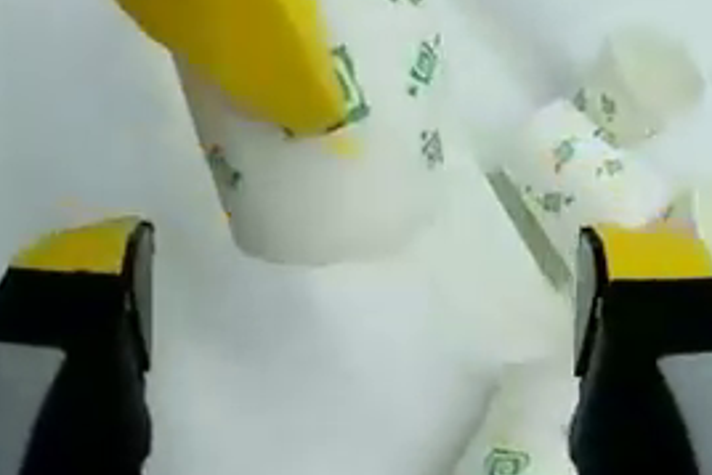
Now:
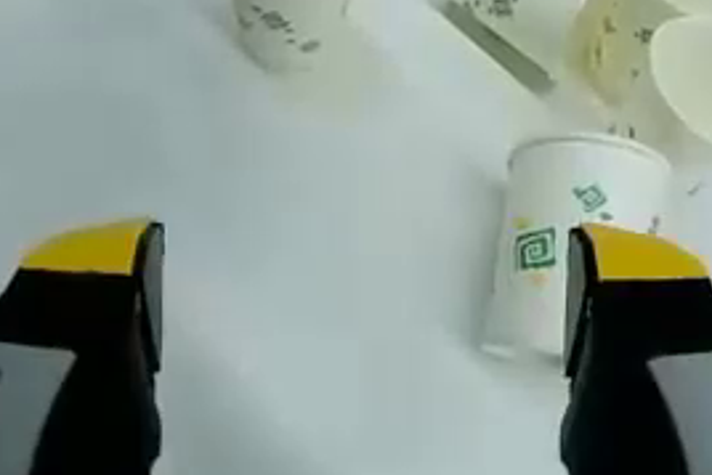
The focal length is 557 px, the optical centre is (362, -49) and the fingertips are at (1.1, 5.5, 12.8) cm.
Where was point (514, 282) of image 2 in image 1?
out of view
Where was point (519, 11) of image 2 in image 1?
[566, 213]
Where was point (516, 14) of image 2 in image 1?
[563, 214]
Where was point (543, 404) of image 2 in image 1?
out of view
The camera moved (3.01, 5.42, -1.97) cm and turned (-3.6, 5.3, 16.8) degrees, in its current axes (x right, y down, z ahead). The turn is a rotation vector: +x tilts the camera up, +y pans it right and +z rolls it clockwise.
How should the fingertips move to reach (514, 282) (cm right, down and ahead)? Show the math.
In image 1: out of view, so can't triangulate
Depth by eye ≈ 16.6 cm
Right of the camera ≈ 5.3 cm
Down from the camera ≈ 11.7 cm
From the fingertips = (right, down, depth) - fingertips = (5.3, 11.7, 16.6) - (1.1, 5.5, 12.8) = (4.2, 6.2, 3.8) cm
Would closing now pinch that exact spot? no
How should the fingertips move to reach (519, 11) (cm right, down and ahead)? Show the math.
In image 1: (566, 213)
Lens distortion: too large to triangulate
Depth by eye ≈ 27.8 cm
Right of the camera ≈ 8.1 cm
Down from the camera ≈ 3.1 cm
From the fingertips = (right, down, depth) - fingertips = (8.1, 3.1, 27.8) - (1.1, 5.5, 12.8) = (7.0, -2.4, 15.0) cm
Would closing now pinch that exact spot? no
